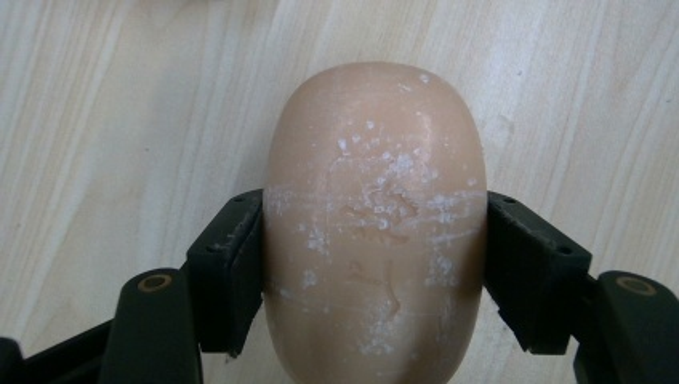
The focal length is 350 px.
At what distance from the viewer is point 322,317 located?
2.95 inches

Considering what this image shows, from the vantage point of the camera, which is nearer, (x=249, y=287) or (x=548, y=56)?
(x=249, y=287)

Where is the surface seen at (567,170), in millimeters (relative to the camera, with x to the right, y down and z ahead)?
(90, -9, 136)

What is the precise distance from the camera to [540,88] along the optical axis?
135mm

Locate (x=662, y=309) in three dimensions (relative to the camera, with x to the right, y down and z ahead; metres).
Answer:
(0.055, 0.020, 0.058)

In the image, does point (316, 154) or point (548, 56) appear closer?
point (316, 154)

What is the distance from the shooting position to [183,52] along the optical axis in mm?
133

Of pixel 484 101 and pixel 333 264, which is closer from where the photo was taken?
pixel 333 264

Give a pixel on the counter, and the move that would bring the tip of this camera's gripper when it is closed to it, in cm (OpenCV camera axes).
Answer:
(96, 103), offset (-10.4, -4.2, 2.1)

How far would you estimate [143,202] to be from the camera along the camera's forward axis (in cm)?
13.6

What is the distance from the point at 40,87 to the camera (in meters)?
0.134

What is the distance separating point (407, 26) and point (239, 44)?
0.214 ft

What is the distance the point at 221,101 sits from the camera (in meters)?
0.134

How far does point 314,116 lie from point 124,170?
9.7 centimetres

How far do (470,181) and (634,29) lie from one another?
11.7 cm

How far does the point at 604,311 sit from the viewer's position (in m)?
0.061

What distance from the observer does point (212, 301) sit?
68 millimetres

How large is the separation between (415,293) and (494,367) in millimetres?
93
